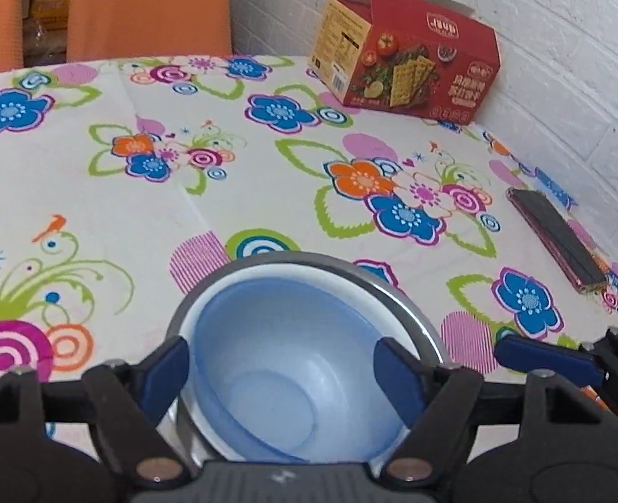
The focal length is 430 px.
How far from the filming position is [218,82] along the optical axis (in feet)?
1.481

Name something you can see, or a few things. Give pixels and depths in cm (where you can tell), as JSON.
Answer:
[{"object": "dark flat bar", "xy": [555, 231], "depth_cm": 43.6}, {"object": "white bowl", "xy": [334, 275]}, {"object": "steel bowl", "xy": [415, 315]}, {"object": "translucent blue bowl", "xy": [275, 336]}, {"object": "red cracker box", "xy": [412, 61], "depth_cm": 47.6}]

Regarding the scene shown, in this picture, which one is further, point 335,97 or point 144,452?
point 335,97

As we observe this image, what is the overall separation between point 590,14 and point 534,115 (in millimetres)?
176

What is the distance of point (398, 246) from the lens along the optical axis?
1.115 feet

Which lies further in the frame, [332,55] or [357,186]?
[332,55]

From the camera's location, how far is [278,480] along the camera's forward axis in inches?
2.33

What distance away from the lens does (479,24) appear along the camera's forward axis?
502 millimetres

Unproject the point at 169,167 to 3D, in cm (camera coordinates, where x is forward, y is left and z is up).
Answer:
(32.1, 11.1, 6.6)

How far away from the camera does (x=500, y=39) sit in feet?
1.751

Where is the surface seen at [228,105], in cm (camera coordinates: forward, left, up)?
(41.9, 8.3, 15.2)

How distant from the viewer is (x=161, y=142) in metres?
0.342

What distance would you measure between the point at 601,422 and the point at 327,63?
532 mm

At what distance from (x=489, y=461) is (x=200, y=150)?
0.338m

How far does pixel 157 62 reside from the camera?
1.478 feet

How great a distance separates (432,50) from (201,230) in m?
0.376

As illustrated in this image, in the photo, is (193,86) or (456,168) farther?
(456,168)

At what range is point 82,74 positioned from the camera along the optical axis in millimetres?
387
